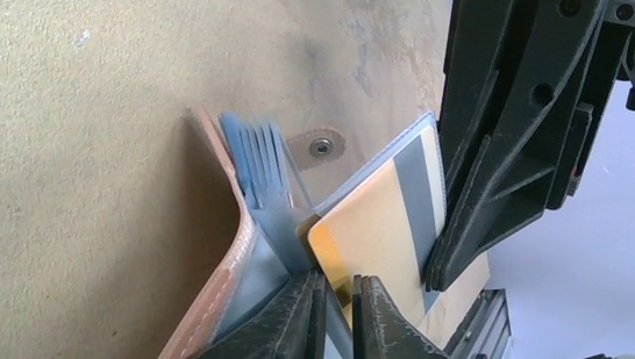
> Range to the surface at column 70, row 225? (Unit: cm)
15.8
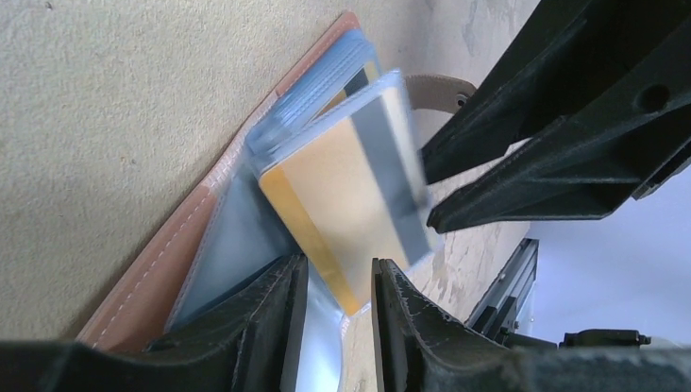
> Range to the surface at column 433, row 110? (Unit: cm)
25.7
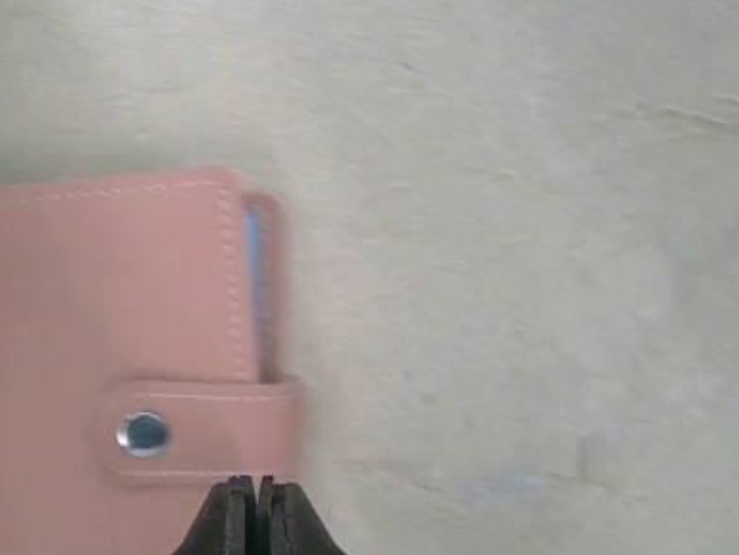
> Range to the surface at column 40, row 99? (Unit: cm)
18.2
